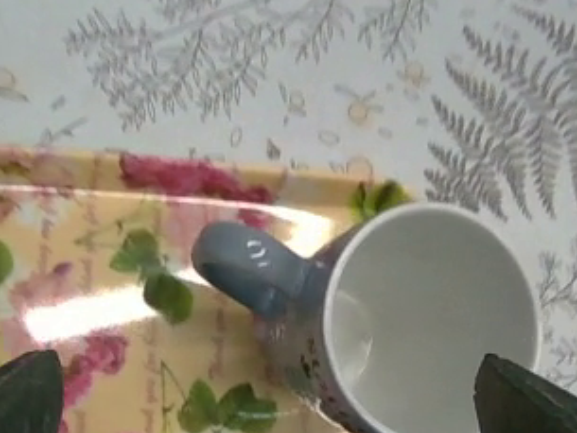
Prompt: Between the point at (174,140) and the point at (292,297), which is nearer the lens?
Response: Looks like the point at (292,297).

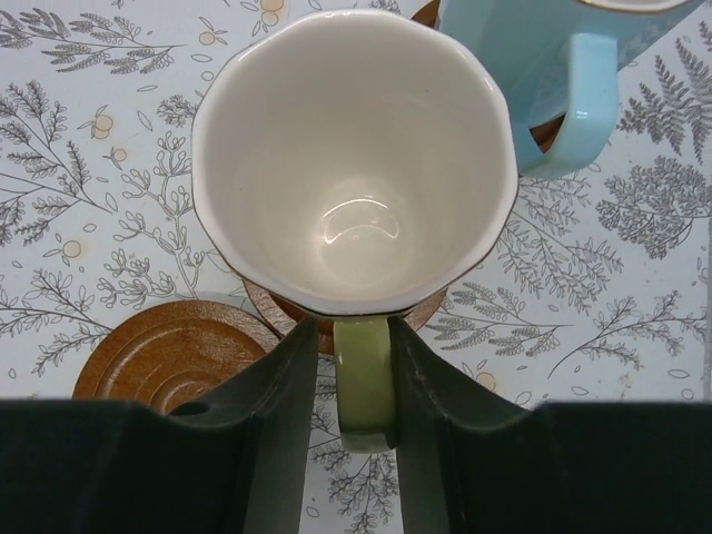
Prompt: Between the point at (348,114) and the point at (513,119), which is nearer the lens?
Response: Looks like the point at (348,114).

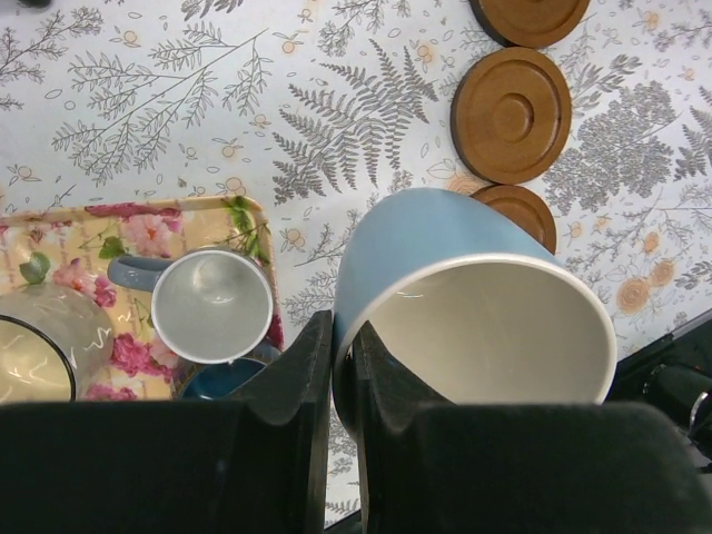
Prompt: Between the point at (147,484) and the point at (682,403), which is nearer the lens?
Response: Looks like the point at (147,484).

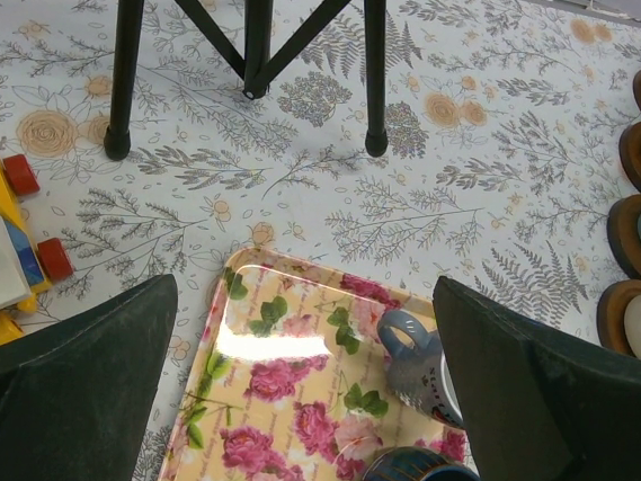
Prompt: Between the point at (121,71) and the point at (154,94), which is nearer the lens?
Response: Looks like the point at (121,71).

